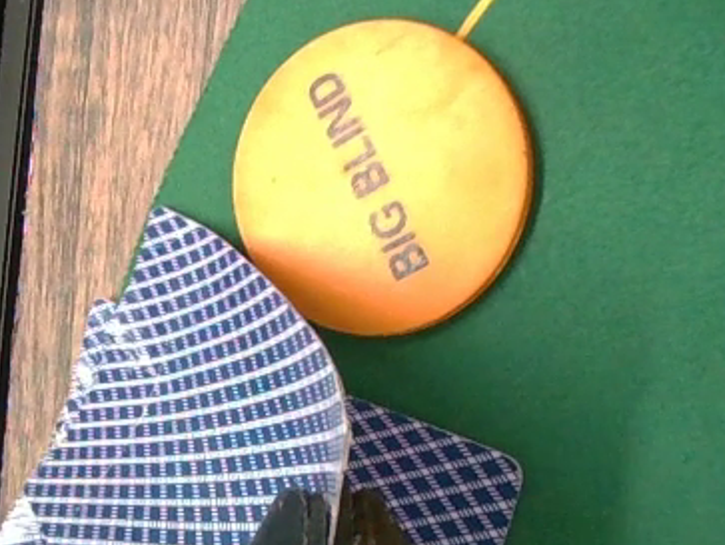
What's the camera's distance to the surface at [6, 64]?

About 0.162 meters.

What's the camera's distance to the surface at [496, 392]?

About 0.117 meters.

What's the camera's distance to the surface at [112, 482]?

About 0.131 meters.

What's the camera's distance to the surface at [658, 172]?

About 0.108 meters.

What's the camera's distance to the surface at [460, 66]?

About 0.114 meters.

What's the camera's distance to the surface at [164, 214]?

About 0.137 meters.

